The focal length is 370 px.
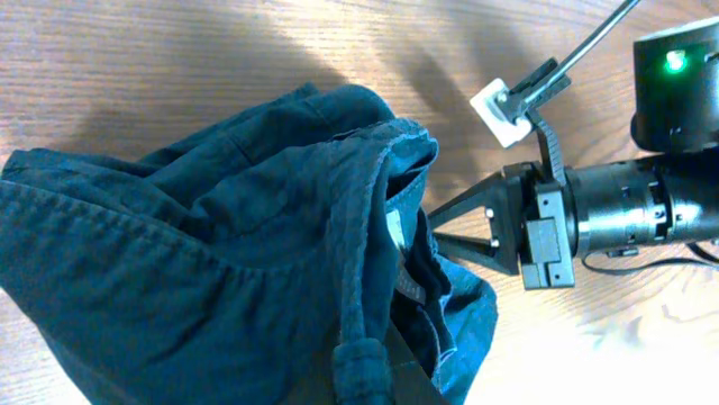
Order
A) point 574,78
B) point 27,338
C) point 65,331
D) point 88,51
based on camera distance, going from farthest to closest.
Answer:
point 574,78, point 88,51, point 27,338, point 65,331

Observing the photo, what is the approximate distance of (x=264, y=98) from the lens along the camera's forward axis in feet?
0.938

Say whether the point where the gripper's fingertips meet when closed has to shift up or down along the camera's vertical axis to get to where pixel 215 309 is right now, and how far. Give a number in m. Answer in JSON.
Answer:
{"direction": "down", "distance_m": 0.021}

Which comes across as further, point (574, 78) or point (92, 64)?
point (574, 78)

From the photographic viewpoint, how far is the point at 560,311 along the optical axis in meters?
0.389

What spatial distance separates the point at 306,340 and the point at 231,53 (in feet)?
0.718

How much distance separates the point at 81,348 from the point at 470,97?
365 mm

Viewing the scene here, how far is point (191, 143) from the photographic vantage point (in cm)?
24.7

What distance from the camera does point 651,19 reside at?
55.6 cm

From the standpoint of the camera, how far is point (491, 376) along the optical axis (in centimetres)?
34.1

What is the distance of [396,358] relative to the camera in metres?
0.069

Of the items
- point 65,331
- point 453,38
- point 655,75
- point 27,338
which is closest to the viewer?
point 65,331

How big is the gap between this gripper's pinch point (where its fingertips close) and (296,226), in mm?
123

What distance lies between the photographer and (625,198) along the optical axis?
0.210 metres

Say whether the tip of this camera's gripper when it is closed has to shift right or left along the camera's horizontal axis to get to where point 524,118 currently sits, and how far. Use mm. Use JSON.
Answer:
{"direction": "right", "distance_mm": 101}

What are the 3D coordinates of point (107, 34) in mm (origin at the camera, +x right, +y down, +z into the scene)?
(-174, -115, 246)

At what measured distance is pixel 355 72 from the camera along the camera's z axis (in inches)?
12.73

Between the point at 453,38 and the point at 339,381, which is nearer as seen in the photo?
the point at 339,381

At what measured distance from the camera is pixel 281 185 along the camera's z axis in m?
0.214

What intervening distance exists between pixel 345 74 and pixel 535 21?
0.276m

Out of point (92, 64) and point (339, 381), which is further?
point (92, 64)

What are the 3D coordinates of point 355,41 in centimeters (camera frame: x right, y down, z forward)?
(-0.7, -14.6, 32.8)

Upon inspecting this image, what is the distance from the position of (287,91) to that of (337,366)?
0.866 feet

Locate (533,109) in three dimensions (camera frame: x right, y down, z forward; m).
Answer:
(0.105, -0.058, 0.224)

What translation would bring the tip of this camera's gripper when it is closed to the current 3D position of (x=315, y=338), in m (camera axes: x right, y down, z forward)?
(-0.024, 0.036, 0.094)

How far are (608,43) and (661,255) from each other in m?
0.297
